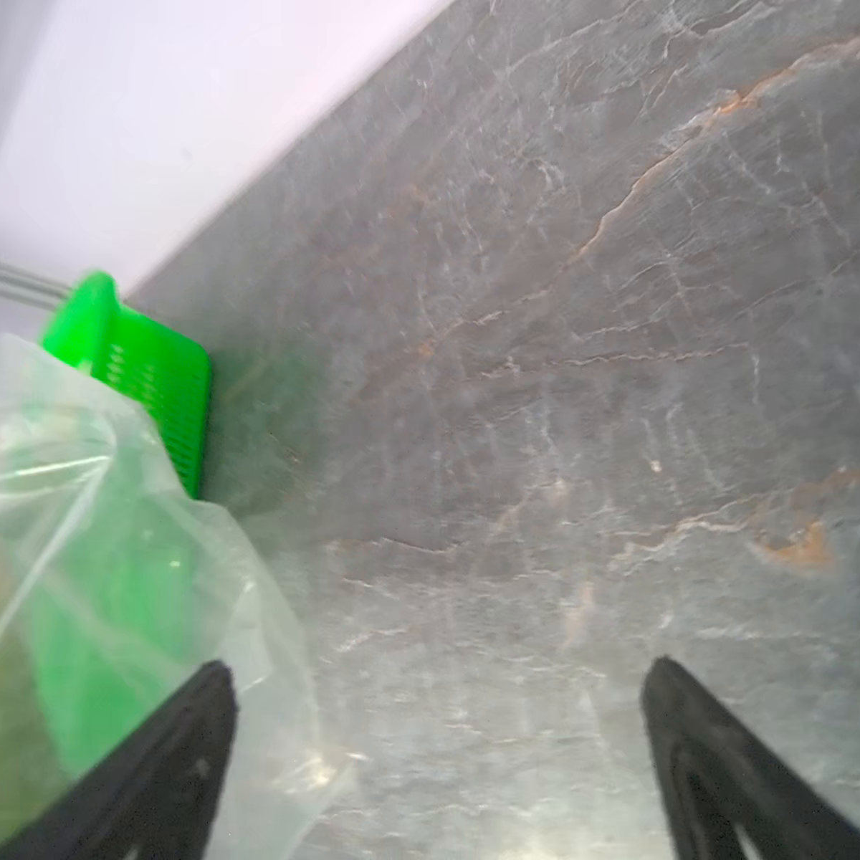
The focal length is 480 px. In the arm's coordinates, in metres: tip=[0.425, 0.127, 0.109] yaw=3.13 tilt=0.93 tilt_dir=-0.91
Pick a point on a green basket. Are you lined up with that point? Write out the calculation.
Green basket: pixel (143, 360)
Spot straight below the gripper: (626, 621)
Offset right in the image ≈ -0.343 m
Offset up in the image ≈ 0.149 m
Image right, in the arm's axes = (cos(yaw), sin(yaw)) = (cos(3.13), sin(3.13)) = (-1.000, 0.012)
Image up, in the arm's axes = (-sin(yaw), cos(yaw)) = (-0.012, -1.000)
Move = offset right × image right + offset up × image up = -0.343 × (-1.000, 0.012) + 0.149 × (-0.012, -1.000) = (0.341, -0.153) m
New position = tip + move = (0.425, 0.127) + (0.341, -0.153) = (0.766, -0.026) m
Distance to move = √(0.341² + (-0.153)²) = 0.374 m
Lined up (within 0.02 m)? 0.374 ≥ 0.02, so no
